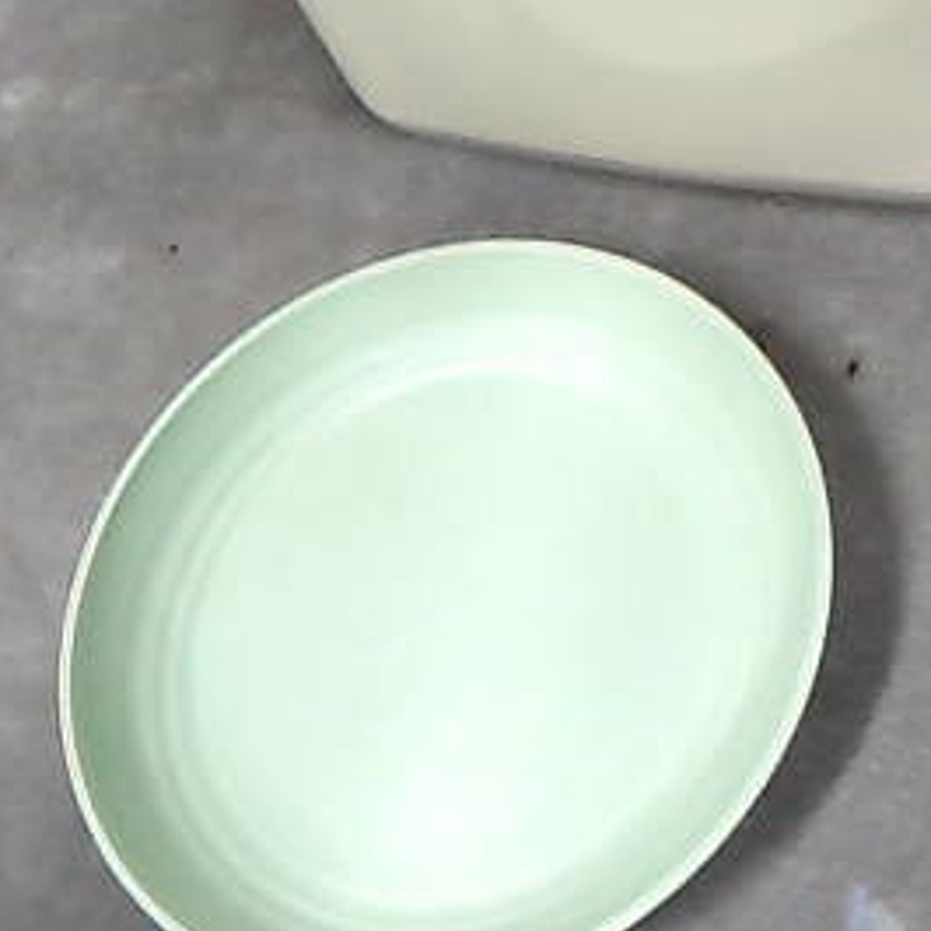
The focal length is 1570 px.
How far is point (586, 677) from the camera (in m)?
0.375
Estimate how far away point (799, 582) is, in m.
0.349
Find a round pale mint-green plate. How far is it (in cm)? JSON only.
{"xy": [190, 470], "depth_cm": 42.8}
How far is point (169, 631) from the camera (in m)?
0.423
